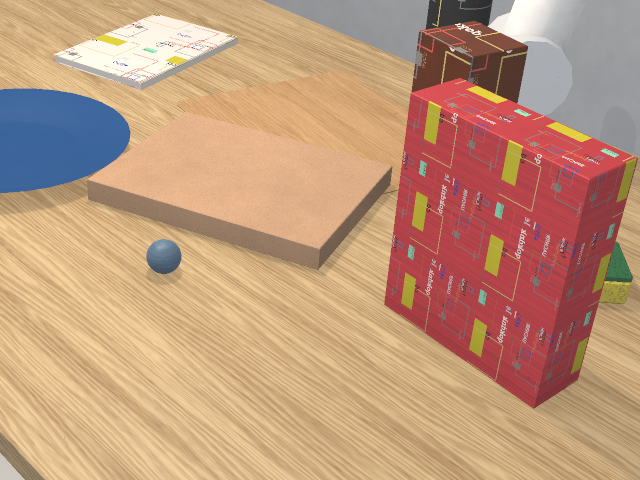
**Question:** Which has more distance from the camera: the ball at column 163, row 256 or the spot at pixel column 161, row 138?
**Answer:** the spot at pixel column 161, row 138

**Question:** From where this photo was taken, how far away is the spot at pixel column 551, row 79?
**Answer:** 1.002 m

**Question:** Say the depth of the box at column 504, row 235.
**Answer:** 0.716 m

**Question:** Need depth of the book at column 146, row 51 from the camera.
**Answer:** 1.298 m

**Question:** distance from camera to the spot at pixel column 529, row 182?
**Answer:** 0.682 m

